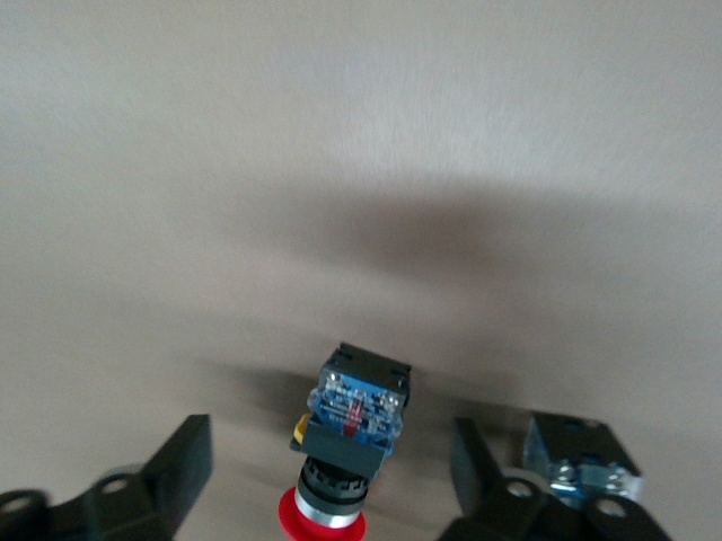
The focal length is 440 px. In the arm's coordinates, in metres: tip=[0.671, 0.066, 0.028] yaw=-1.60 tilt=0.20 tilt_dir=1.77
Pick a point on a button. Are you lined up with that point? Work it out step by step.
Button: pixel (351, 435)
Spot straight below the gripper: (336, 427)
Offset right in the image ≈ 0.005 m
Offset up in the image ≈ -0.003 m
Image right, in the arm's axes = (cos(yaw), sin(yaw)) = (cos(-1.60), sin(-1.60)) = (-0.029, -1.000)
Image up, in the arm's axes = (-sin(yaw), cos(yaw)) = (1.000, -0.029)
Move = offset right · image right + offset up · image up = 0.005 · (-0.029, -1.000) + (-0.003) · (1.000, -0.029) = (-0.003, -0.005) m
Target = tip + move = (0.671, 0.066) + (-0.003, -0.005) = (0.668, 0.061) m
Length of the move = √((-0.003)² + (-0.005)²) = 0.006 m
Lined up (within 0.02 m)? 0.006 < 0.02, so yes
